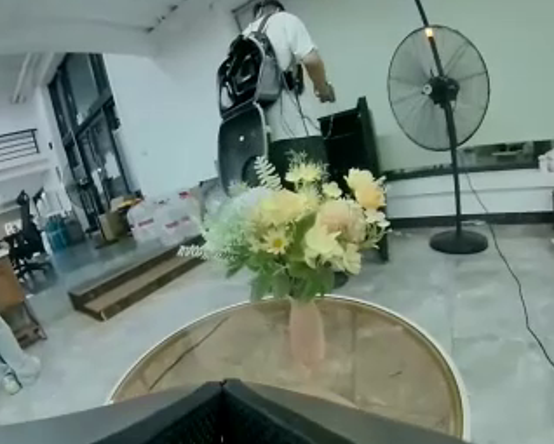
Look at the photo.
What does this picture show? It shows a vase of flowers on a round table in a large room, with a person wearing a backpack and a standing fan behind it.
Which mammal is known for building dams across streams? The beaver
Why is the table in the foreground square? It isn't square; it's round.
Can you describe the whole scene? A pale pink vase holding yellow, peach and white flowers with green leaves stands on a round, see-through tabletop with a light rim. Behind it, a person in a white top with a dark backpack stands near a black open-fronted piece of furniture, and a tall black fan stands to the right. The room has a grey floor and pale walls, with tall dark-framed windows, wooden steps and assorted items on the left.
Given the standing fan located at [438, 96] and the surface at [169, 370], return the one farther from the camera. standing fan located at [438, 96]
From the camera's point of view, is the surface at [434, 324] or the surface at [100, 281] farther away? surface at [100, 281]
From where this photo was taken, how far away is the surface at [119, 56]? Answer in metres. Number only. 3.16
